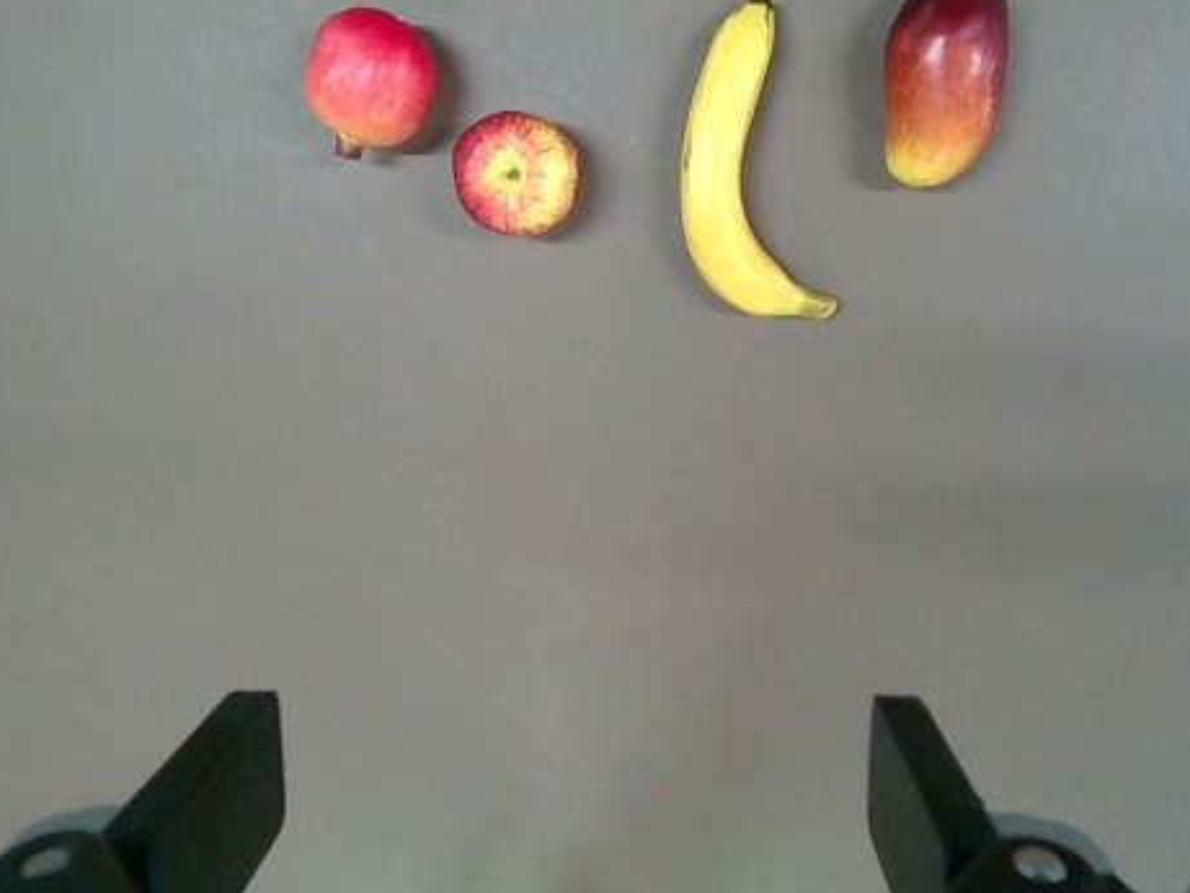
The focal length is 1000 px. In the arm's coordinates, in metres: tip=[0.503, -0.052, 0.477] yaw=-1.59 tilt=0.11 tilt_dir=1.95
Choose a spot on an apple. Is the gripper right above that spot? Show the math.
Apple: pixel (512, 158)
Going straight down, the gripper lands at: (700, 367)
Offset right in the picture ≈ -0.102 m
Offset up in the picture ≈ 0.129 m
Picture right, in the arm's axes = (cos(yaw), sin(yaw)) = (cos(-1.59), sin(-1.59)) = (-0.019, -1.000)
Picture up, in the arm's axes = (-sin(yaw), cos(yaw)) = (1.000, -0.019)
Move = offset right * picture right + offset up * picture up = -0.102 * (-0.019, -1.000) + 0.129 * (1.000, -0.019) = (0.131, 0.100) m
Target = tip + move = (0.503, -0.052) + (0.131, 0.100) = (0.634, 0.048) m
Length of the move = sqrt(0.131^2 + 0.100^2) = 0.165 m
Lined up (within 0.02 m)? 0.165 >= 0.02, so no
